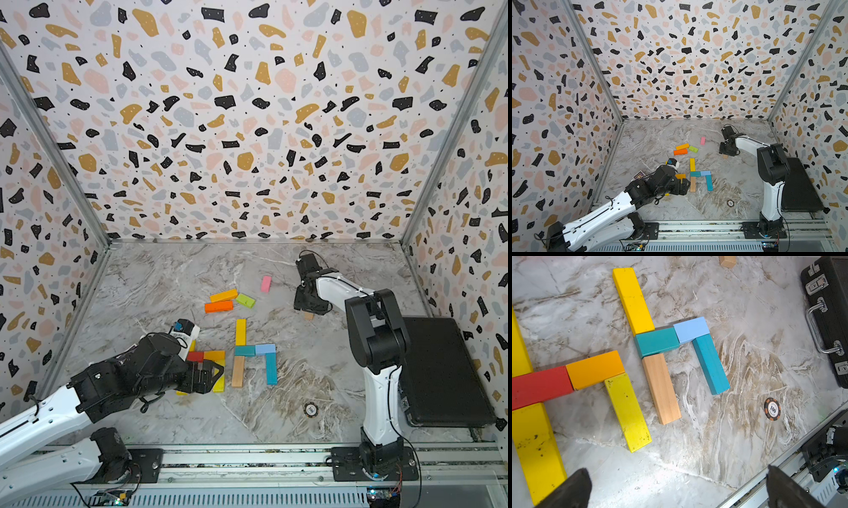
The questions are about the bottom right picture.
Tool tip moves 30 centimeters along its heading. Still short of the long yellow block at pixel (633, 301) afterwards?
Nope.

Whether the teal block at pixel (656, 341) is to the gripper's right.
Nope.

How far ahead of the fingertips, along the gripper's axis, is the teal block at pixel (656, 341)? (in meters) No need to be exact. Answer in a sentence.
In the gripper's forward direction, the gap from the tips to the teal block at pixel (656, 341) measures 0.18 meters.

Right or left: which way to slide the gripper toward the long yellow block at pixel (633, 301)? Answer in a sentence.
The side of the gripper that the long yellow block at pixel (633, 301) is on is the left.

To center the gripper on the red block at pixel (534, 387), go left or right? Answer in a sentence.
To bring the tool in line with the red block at pixel (534, 387), nudge it left.

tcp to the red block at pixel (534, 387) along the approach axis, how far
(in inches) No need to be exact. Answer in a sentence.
Looking down the gripper's axis, the fingertips are behind the red block at pixel (534, 387) by 4 inches.

